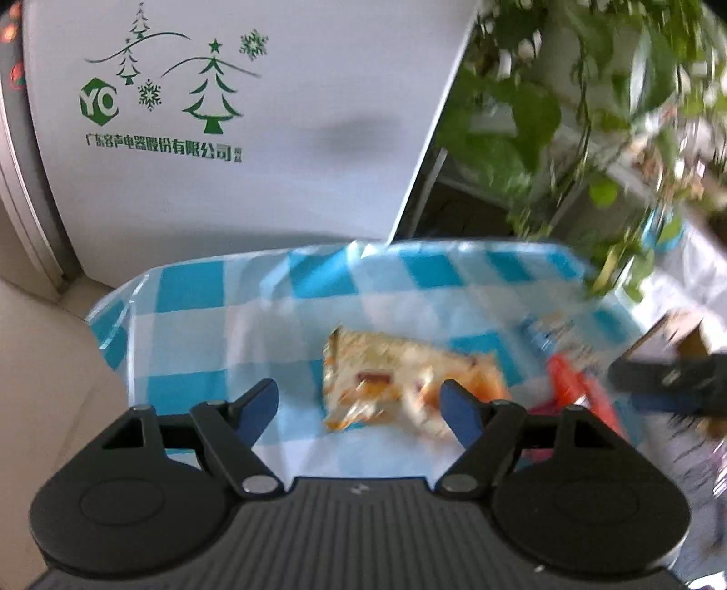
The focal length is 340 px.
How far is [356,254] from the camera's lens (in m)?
0.31

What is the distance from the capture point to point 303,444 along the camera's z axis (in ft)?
0.61

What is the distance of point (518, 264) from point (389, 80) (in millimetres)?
260

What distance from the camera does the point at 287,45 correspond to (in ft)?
0.63

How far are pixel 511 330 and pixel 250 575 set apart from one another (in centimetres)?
29.8

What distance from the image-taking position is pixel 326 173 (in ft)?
0.91

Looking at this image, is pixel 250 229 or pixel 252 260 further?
pixel 250 229

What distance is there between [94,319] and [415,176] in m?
0.32

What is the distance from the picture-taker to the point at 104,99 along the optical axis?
22.5cm

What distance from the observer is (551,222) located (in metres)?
0.54

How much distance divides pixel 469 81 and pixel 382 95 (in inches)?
3.97

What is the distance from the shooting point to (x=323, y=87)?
0.22 m

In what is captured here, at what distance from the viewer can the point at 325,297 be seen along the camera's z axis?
267mm

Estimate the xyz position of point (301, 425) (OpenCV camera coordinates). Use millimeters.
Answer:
(-35, 72, 193)

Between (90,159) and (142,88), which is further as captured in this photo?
(90,159)

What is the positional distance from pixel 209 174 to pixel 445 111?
0.23 meters

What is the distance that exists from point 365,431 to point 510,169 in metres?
0.20

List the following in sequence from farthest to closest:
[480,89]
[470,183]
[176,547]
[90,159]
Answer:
[470,183]
[90,159]
[480,89]
[176,547]

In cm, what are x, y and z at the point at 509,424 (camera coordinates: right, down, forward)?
(4.1, 3.3, 8.3)

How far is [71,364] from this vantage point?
414 millimetres

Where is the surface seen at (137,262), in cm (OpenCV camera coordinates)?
(-32.3, -6.3, 41.5)

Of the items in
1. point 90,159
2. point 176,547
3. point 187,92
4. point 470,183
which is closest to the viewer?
point 176,547

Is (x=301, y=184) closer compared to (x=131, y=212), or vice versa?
(x=301, y=184)
